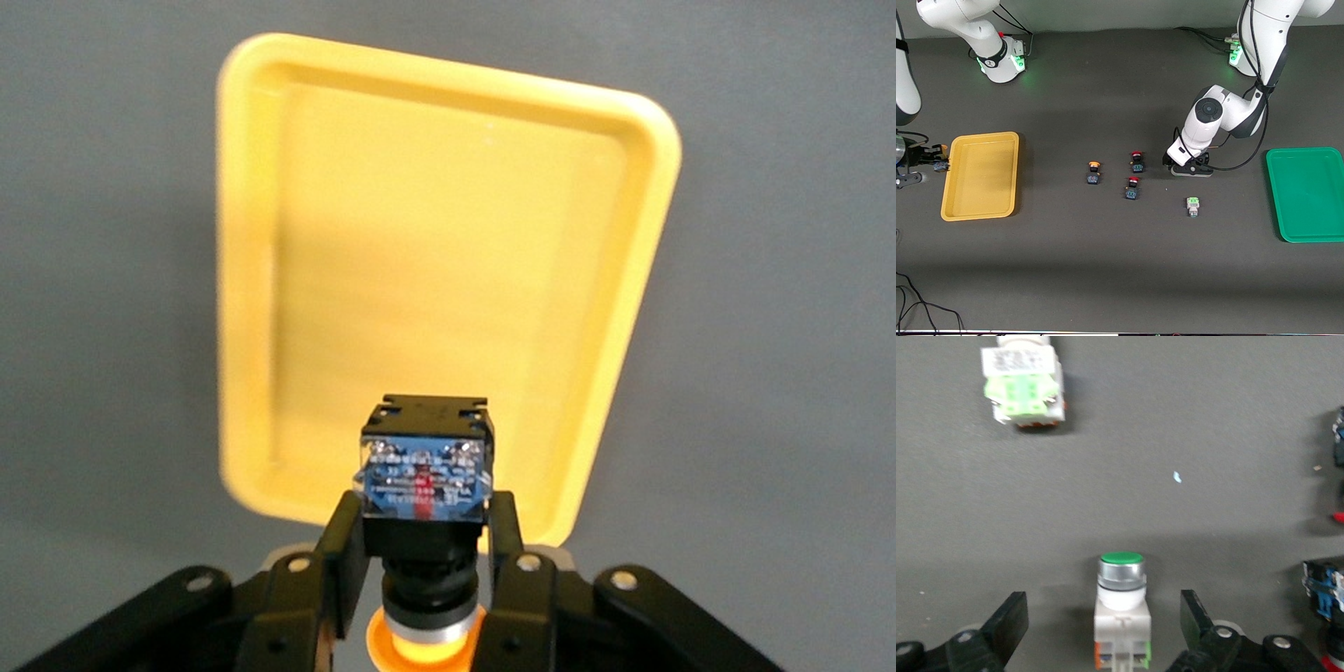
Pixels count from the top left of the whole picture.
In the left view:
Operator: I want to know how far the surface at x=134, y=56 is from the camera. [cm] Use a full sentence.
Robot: The camera sees the surface at x=134, y=56 at a depth of 33.3 cm.
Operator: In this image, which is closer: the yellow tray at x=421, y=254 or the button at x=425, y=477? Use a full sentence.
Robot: Of the yellow tray at x=421, y=254 and the button at x=425, y=477, the one in front from the camera's view is the button.
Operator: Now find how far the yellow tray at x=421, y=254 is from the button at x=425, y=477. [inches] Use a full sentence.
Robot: The button at x=425, y=477 and the yellow tray at x=421, y=254 are 9.3 in apart.
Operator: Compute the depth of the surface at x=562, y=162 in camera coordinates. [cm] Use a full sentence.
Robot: The range from the camera to the surface at x=562, y=162 is 33.5 cm.
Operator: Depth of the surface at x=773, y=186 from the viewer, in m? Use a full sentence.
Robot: Along the camera's viewing axis, the surface at x=773, y=186 is 0.332 m out.
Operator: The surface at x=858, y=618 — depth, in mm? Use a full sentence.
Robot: Measured from the camera, the surface at x=858, y=618 is 449 mm away.
